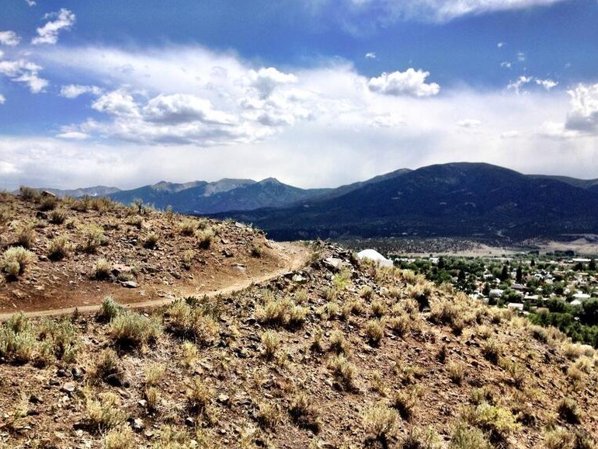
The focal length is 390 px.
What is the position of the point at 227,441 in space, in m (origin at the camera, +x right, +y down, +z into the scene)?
(-1.45, 4.40, 7.89)

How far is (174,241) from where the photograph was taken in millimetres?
18269

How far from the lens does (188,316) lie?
11197 millimetres

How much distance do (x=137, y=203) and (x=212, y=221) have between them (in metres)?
4.28

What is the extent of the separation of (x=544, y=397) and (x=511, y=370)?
4.31 feet

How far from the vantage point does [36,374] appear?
768 cm

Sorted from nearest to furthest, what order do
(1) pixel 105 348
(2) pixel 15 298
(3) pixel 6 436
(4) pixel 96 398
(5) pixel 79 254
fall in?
(3) pixel 6 436 → (4) pixel 96 398 → (1) pixel 105 348 → (2) pixel 15 298 → (5) pixel 79 254

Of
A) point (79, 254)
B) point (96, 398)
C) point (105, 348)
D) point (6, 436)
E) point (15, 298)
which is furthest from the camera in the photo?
point (79, 254)

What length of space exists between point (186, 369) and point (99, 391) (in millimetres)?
2031

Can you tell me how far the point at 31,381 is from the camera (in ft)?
24.5

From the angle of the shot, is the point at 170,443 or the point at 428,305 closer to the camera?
the point at 170,443

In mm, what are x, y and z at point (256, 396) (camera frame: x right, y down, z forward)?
(-1022, 4159, 9402)

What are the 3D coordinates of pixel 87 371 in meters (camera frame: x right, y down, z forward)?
(-4.45, 3.10, 8.20)

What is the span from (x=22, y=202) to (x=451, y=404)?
2044 cm

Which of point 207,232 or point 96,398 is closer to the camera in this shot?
point 96,398

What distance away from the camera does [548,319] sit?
53131 millimetres

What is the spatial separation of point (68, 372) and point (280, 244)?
18.3 m

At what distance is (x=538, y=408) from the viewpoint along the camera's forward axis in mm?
13229

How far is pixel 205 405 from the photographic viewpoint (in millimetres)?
8479

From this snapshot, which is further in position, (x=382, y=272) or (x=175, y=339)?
(x=382, y=272)

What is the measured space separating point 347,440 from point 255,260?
11386 millimetres

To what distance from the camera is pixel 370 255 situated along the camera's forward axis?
3946 centimetres

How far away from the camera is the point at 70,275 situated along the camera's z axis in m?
13.0
